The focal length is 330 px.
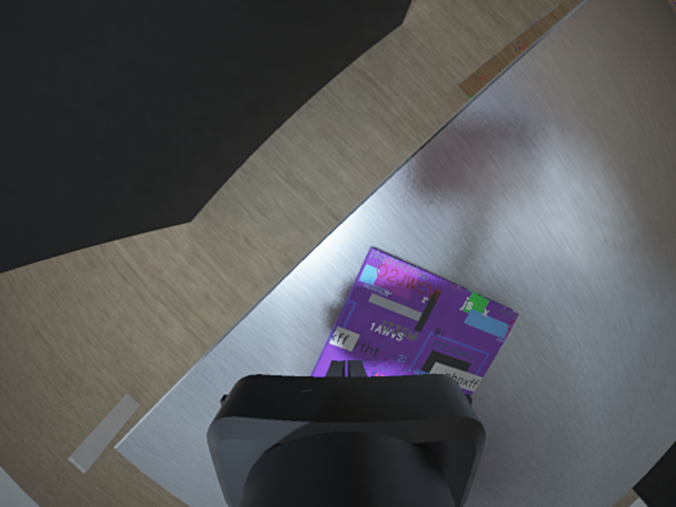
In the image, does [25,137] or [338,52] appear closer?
[25,137]

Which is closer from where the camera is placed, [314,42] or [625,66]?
[625,66]

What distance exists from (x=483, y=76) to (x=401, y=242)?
100.2 cm

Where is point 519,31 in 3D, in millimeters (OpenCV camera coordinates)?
(821, -1008, 1077)

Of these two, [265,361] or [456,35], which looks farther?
[456,35]

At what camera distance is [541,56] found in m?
0.256

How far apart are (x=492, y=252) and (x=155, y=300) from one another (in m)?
1.387

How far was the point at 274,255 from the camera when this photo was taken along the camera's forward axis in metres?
1.248

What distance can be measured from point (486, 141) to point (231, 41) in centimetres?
46.7

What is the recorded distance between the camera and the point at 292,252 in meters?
1.248

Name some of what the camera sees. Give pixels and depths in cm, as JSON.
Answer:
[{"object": "book", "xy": [415, 324], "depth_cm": 29.0}]

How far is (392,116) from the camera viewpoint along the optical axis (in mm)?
1158

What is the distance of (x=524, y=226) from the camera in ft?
0.948

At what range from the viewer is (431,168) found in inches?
10.96

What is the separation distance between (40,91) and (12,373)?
2.521 meters

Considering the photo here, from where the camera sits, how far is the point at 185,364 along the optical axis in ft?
4.380

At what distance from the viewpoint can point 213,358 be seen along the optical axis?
1.015ft

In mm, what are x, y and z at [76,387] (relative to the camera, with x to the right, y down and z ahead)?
(-1540, 787, 1373)
